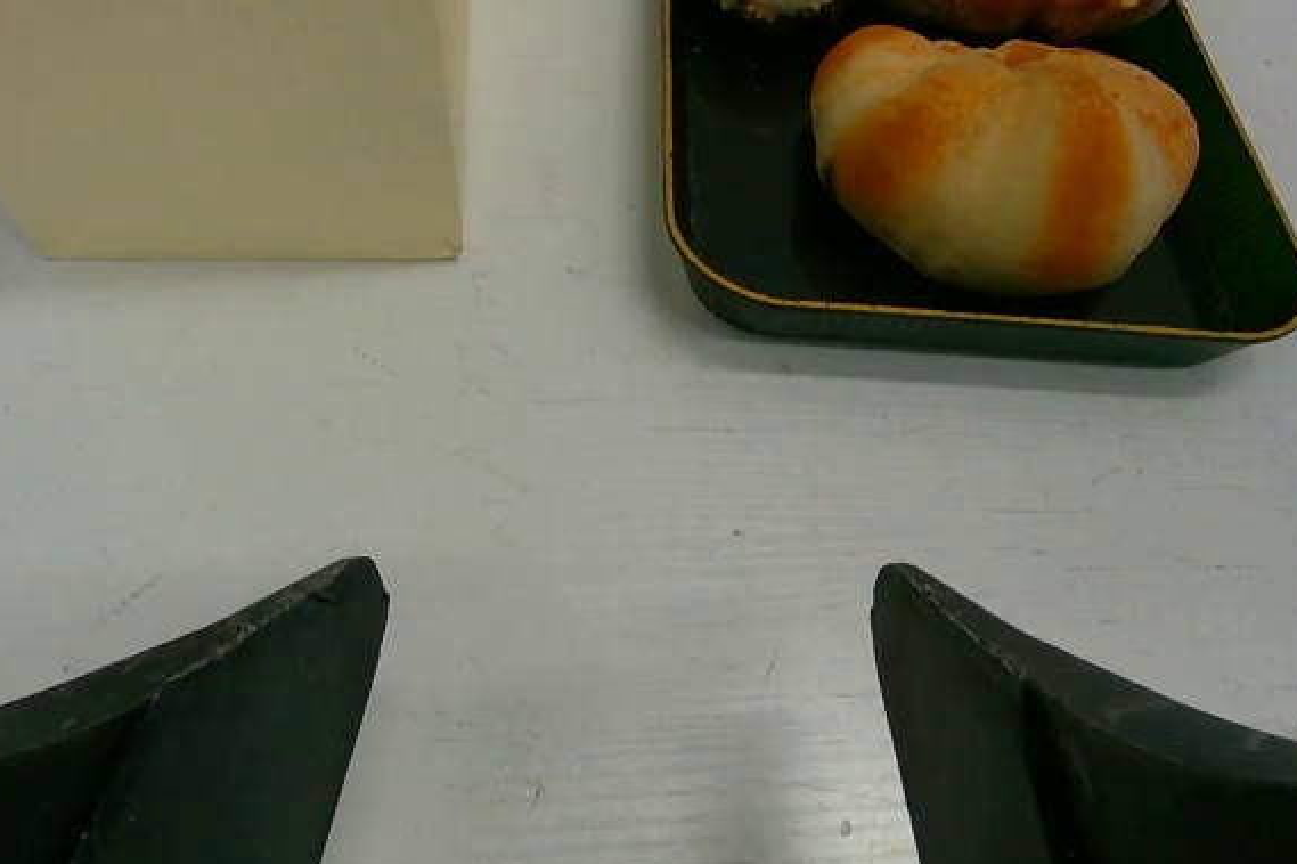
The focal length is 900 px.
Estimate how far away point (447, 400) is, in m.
0.225
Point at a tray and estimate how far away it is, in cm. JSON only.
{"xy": [776, 258], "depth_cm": 25.5}
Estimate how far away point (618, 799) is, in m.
0.181
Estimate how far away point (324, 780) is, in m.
0.127
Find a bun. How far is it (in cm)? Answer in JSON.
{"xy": [1020, 167], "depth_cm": 22.1}
